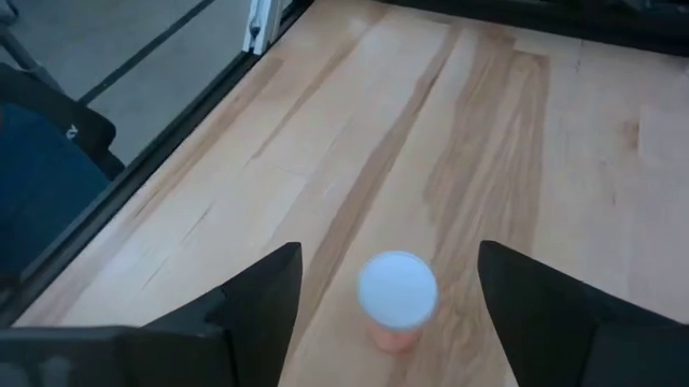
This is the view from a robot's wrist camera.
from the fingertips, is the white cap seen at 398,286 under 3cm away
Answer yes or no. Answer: Yes
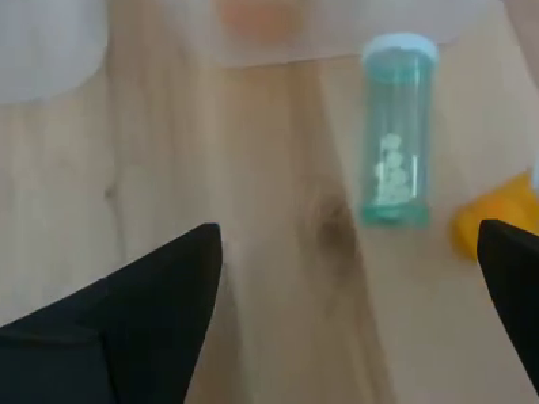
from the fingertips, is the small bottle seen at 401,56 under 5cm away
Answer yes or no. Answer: No
